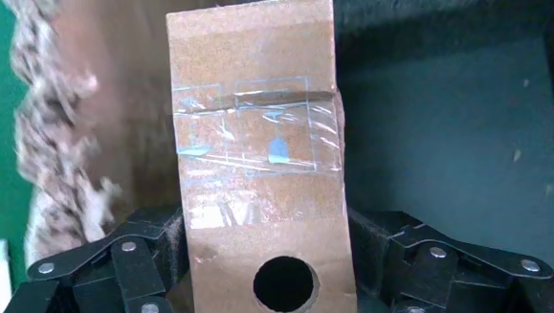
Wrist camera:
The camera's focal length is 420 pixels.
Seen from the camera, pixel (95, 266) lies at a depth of 11.2 centimetres.
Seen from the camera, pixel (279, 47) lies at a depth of 13.6 centimetres.
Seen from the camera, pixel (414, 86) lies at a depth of 35.2 centimetres.
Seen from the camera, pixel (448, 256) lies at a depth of 11.8 centimetres.
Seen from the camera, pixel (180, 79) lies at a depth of 13.5 centimetres.
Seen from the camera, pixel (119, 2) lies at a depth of 18.6 centimetres.
